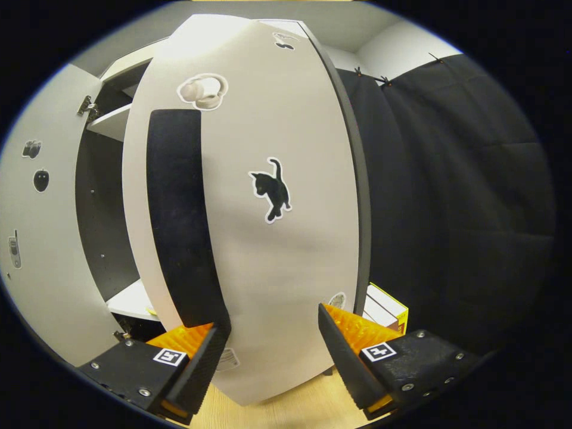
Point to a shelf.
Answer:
[110, 122]

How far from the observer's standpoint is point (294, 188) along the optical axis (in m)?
0.154

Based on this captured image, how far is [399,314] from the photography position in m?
0.261

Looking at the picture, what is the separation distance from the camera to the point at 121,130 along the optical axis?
0.270m

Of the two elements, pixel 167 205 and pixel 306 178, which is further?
pixel 306 178

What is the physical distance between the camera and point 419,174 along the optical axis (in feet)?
2.447

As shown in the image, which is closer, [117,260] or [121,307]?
[121,307]

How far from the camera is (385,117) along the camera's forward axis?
2.456 feet

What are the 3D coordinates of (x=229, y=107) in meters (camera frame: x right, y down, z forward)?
(-0.041, -0.095, 0.121)

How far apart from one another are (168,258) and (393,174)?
0.847 m

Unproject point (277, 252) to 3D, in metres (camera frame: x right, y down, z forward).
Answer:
(-0.006, 0.034, 0.146)

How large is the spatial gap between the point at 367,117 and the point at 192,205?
900 mm

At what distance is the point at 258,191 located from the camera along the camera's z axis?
0.137 metres

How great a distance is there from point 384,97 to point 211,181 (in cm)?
116.5

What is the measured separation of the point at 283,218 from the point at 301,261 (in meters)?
0.045

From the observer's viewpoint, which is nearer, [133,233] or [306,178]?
[133,233]

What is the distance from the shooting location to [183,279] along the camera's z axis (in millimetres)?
96

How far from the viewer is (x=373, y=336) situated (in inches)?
3.14

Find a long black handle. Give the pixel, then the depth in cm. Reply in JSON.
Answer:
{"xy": [179, 208], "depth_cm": 9.4}
